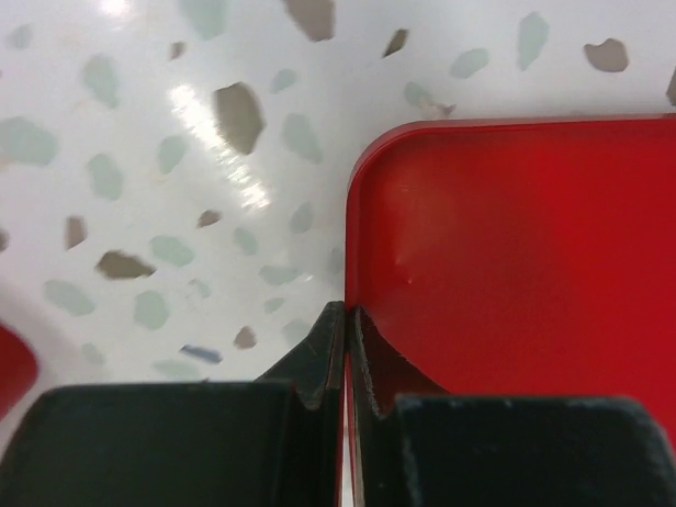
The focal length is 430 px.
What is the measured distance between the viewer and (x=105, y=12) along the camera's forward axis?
123mm

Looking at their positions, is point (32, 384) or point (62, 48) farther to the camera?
point (32, 384)

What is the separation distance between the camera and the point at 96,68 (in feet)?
0.42

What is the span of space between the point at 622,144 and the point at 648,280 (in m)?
0.05

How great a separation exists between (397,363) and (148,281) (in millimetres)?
109

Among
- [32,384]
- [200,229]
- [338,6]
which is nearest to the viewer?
[338,6]

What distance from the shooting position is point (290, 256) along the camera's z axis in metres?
0.15

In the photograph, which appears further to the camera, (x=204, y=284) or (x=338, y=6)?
(x=204, y=284)

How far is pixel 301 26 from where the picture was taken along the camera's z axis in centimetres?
12.3

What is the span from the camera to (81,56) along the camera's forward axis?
0.13 metres

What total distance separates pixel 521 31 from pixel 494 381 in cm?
12.3

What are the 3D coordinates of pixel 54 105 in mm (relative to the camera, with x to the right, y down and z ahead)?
(-87, -45, 134)

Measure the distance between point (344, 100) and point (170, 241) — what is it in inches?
3.06

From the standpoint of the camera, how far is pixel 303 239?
0.15 m

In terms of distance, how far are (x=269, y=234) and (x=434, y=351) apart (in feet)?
0.25

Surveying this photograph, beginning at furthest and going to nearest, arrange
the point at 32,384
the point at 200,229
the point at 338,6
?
the point at 32,384 > the point at 200,229 > the point at 338,6

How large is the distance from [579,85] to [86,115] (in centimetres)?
15.1

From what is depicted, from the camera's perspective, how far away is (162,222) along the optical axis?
5.94 inches

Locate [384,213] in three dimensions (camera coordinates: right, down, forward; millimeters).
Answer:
(15, -13, 141)

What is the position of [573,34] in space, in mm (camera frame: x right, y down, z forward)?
(68, -63, 122)

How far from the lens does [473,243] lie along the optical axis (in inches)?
5.71

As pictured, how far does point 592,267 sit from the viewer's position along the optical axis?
14.8cm
